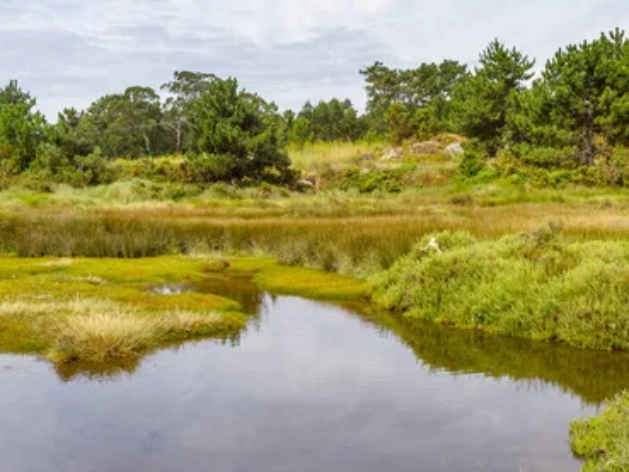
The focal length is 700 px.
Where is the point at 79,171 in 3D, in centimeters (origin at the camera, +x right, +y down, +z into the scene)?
(-1832, -504, 5430)

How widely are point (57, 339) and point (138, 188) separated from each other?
38.1 metres

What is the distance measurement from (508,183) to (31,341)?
40.0 m

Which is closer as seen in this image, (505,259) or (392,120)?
(505,259)

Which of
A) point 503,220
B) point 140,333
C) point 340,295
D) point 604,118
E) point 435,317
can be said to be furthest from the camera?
point 604,118

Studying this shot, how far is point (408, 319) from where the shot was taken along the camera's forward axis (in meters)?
16.6

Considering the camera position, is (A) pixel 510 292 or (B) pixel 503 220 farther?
(B) pixel 503 220

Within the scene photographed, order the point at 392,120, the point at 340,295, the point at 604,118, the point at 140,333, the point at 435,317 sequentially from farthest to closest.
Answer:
the point at 392,120 > the point at 604,118 > the point at 340,295 > the point at 435,317 > the point at 140,333

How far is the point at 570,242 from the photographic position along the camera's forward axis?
1741cm

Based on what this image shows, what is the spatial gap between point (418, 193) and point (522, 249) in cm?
2989

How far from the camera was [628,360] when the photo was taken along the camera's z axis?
12.4 meters

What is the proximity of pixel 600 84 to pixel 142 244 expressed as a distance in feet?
112

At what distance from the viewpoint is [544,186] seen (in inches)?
1846

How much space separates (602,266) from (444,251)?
4939 mm

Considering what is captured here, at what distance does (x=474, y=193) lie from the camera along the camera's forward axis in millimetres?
43951

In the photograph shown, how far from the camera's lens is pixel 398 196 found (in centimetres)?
4492

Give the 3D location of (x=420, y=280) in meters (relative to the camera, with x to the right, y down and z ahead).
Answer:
(2.62, 1.11, 17.61)

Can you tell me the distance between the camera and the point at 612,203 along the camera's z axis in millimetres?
34308

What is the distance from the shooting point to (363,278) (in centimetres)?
2174

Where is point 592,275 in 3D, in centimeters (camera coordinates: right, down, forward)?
(548, 78, 1413)

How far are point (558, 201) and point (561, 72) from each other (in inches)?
543

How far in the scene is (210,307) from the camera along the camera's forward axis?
1712 cm

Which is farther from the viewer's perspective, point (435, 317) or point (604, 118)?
point (604, 118)
